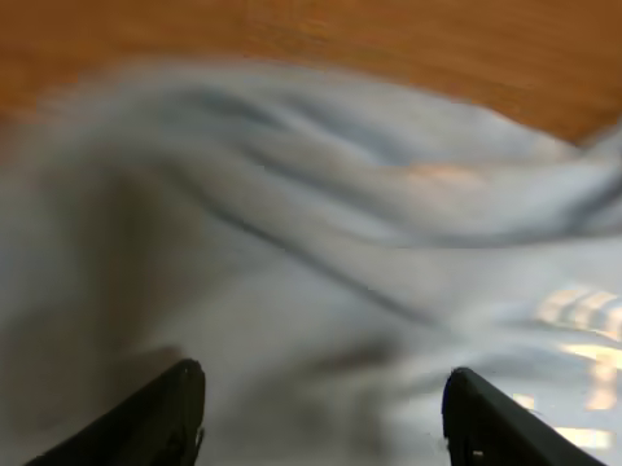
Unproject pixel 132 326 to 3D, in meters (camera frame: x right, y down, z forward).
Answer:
(-0.046, 0.024, 0.111)

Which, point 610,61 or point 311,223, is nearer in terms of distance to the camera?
point 311,223

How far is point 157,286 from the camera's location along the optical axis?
11.2cm

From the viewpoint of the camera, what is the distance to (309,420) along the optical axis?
4.71 inches

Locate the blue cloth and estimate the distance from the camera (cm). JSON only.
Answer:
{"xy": [340, 259], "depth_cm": 12.1}

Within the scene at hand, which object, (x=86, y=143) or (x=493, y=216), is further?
(x=493, y=216)

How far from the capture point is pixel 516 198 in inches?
5.19

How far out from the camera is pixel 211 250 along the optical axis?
0.375ft

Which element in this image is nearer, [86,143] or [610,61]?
[86,143]

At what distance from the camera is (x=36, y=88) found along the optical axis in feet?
0.353

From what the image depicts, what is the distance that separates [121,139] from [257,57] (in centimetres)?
4.3

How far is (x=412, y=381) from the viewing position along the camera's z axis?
126 millimetres

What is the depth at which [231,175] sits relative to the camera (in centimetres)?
11.6

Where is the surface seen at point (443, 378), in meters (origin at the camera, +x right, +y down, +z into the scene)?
(0.041, 0.045, 0.128)

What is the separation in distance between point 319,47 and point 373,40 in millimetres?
17

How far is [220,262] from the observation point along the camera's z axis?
0.377 ft

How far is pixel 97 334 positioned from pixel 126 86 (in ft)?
0.212
